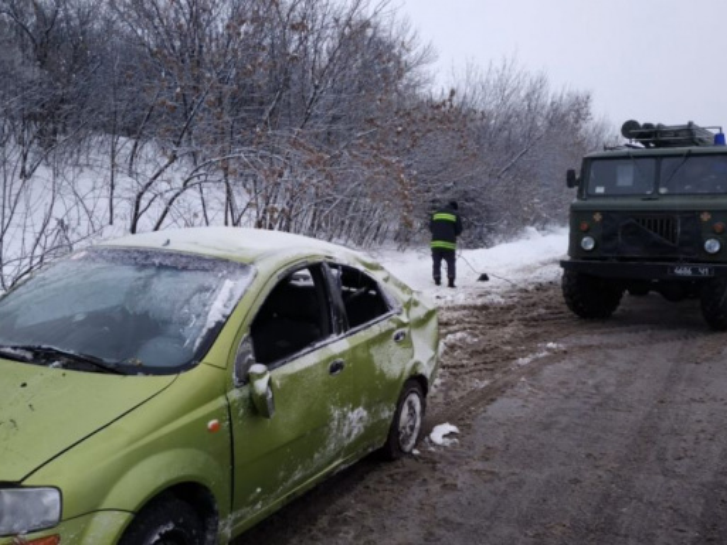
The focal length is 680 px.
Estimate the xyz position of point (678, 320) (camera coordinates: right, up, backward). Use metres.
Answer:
(4.62, -0.71, -9.99)

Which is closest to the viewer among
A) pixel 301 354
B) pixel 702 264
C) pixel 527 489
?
pixel 301 354

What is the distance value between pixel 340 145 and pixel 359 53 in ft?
8.09

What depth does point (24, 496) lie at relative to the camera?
7.10 feet

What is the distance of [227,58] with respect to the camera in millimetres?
13132

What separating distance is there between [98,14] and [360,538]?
1696cm

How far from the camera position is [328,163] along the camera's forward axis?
12.4 metres

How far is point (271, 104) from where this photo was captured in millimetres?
14431

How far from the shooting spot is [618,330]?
924 cm

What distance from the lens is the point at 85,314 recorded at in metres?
3.27

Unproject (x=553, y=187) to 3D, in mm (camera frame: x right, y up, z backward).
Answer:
(8188, 3667, -29339)

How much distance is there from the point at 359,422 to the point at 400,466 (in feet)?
2.36

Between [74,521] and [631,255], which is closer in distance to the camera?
[74,521]

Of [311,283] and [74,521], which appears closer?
[74,521]

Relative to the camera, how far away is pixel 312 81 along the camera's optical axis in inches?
590

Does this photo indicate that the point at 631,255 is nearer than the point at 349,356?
No

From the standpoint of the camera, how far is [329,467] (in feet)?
12.0

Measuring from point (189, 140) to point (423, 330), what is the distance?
9.33 metres

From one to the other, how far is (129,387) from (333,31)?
13.7m

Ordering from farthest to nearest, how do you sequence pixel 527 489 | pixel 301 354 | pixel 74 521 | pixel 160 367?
pixel 527 489 > pixel 301 354 > pixel 160 367 > pixel 74 521

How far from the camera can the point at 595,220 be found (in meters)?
9.44

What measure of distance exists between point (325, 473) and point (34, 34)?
16.7m

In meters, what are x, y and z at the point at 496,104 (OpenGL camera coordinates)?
(5.19, 6.57, -26.50)
